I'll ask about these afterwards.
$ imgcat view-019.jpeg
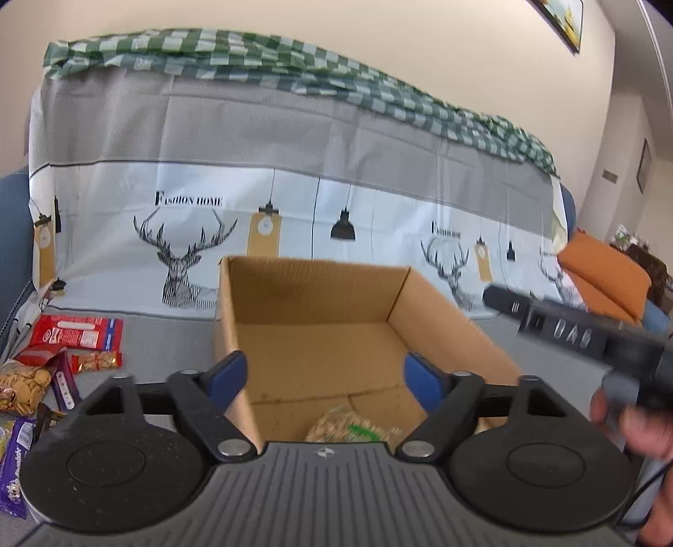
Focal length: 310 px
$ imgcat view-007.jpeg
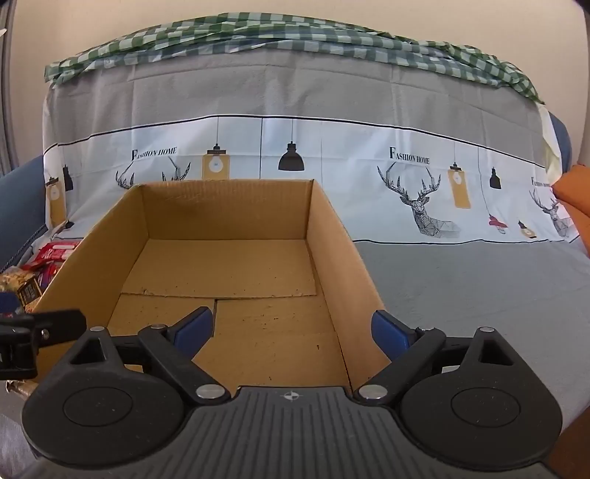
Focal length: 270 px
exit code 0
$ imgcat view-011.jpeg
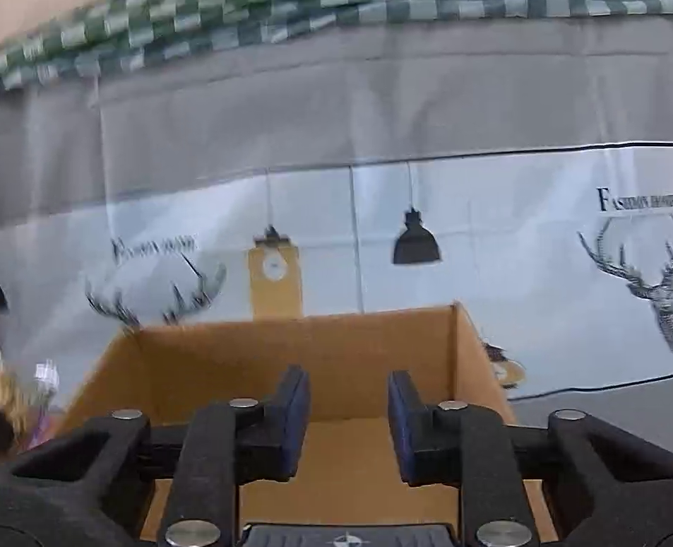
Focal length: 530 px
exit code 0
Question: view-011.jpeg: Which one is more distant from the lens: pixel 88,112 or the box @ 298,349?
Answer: pixel 88,112

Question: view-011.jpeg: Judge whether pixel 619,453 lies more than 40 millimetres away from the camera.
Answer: yes

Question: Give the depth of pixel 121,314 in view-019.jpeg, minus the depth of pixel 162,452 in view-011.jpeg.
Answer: 294 millimetres

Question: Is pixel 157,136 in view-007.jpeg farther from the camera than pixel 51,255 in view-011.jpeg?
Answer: no

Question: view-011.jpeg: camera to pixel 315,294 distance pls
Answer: roughly 612 millimetres

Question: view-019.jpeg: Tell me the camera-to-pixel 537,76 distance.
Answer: roughly 875 millimetres

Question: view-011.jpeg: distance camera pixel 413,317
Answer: roughly 399 millimetres

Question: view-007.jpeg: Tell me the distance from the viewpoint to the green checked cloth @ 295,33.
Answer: roughly 495 millimetres

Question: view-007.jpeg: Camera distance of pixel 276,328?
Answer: roughly 294 millimetres

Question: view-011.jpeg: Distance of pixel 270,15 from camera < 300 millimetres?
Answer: no

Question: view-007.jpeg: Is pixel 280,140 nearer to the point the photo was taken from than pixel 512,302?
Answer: no

